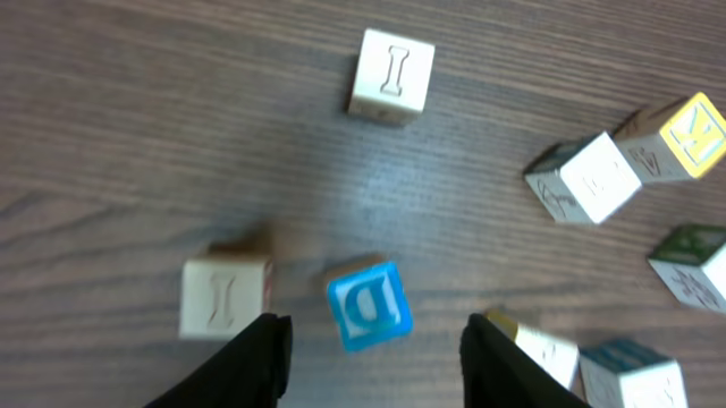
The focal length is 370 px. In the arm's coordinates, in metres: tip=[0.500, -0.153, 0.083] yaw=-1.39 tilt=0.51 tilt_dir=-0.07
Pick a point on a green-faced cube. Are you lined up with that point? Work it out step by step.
Green-faced cube: pixel (686, 260)
Going straight down, the gripper lands at: (343, 293)
Gap right in the image ≈ 0.169 m
Gap up in the image ≈ 0.012 m
Image right, in the arm's axes = (cos(yaw), sin(yaw)) = (cos(-1.39), sin(-1.39)) = (0.180, -0.984)
Image up, in the arm's axes = (-sin(yaw), cos(yaw)) = (0.984, 0.180)
Move = gap right × image right + gap up × image up = 0.169 × (0.180, -0.984) + 0.012 × (0.984, 0.180) = (0.042, -0.164) m
New position = tip + move = (0.500, -0.153) + (0.042, -0.164) = (0.542, -0.317) m
Distance to move = √(0.042² + (-0.164)²) = 0.169 m
Lined up (within 0.02 m)? 0.169 ≥ 0.02, so no
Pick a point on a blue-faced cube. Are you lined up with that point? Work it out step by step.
Blue-faced cube: pixel (631, 375)
Going straight down, the gripper lands at: (343, 293)
Gap right in the image ≈ 0.129 m
Gap up in the image ≈ -0.038 m
Image right, in the arm's axes = (cos(yaw), sin(yaw)) = (cos(-1.39), sin(-1.39)) = (0.180, -0.984)
Image up, in the arm's axes = (-sin(yaw), cos(yaw)) = (0.984, 0.180)
Move = gap right × image right + gap up × image up = 0.129 × (0.180, -0.984) + (-0.038) × (0.984, 0.180) = (-0.014, -0.134) m
New position = tip + move = (0.500, -0.153) + (-0.014, -0.134) = (0.486, -0.287) m
Distance to move = √((-0.014)² + (-0.134)²) = 0.135 m
Lined up (within 0.02 m)? 0.135 ≥ 0.02, so no
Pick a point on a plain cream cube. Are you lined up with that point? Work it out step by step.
Plain cream cube: pixel (225, 281)
Going straight down, the gripper lands at: (343, 293)
Gap right in the image ≈ -0.046 m
Gap up in the image ≈ 0.005 m
Image right, in the arm's axes = (cos(yaw), sin(yaw)) = (cos(-1.39), sin(-1.39)) = (0.180, -0.984)
Image up, in the arm's axes = (-sin(yaw), cos(yaw)) = (0.984, 0.180)
Move = gap right × image right + gap up × image up = -0.046 × (0.180, -0.984) + 0.005 × (0.984, 0.180) = (-0.003, 0.046) m
New position = tip + move = (0.500, -0.153) + (-0.003, 0.046) = (0.497, -0.107) m
Distance to move = √((-0.003)² + 0.046²) = 0.046 m
Lined up (within 0.02 m)? 0.046 ≥ 0.02, so no
